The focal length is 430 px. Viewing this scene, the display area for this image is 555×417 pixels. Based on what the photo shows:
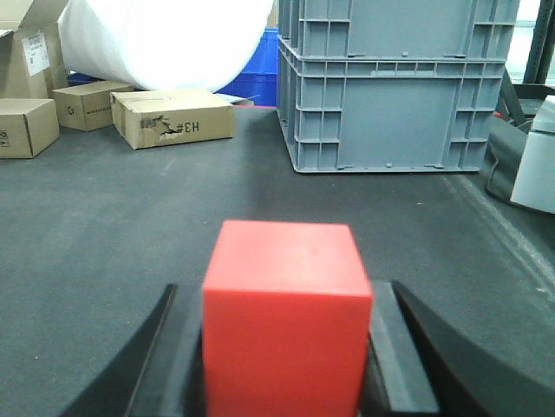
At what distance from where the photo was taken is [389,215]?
712 millimetres

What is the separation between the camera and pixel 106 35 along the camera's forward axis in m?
1.121

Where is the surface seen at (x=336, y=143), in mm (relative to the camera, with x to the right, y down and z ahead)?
(117, -99, 844)

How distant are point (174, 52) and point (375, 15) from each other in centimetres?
63.3

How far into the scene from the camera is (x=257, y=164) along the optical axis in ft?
3.018

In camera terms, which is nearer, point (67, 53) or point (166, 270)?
point (166, 270)

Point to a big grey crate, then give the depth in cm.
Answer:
[390,87], 80.7 cm

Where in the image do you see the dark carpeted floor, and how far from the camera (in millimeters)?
(105, 218), 689 millimeters

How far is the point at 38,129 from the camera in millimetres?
929

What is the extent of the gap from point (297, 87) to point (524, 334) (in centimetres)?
57.9

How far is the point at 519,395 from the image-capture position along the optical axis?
0.218 feet

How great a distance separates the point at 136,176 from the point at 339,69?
1.436 feet

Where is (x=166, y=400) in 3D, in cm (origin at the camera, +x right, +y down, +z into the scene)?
(-1.8, 3.4, 7.1)

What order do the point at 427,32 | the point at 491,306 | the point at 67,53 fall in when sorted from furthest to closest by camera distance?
the point at 67,53, the point at 427,32, the point at 491,306

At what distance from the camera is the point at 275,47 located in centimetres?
155.5

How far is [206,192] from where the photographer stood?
0.785m

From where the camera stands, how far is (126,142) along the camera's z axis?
1.023 meters

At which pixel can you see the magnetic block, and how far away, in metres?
(286, 322), 0.084 metres

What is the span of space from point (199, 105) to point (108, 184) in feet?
1.057

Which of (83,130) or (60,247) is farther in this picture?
(83,130)
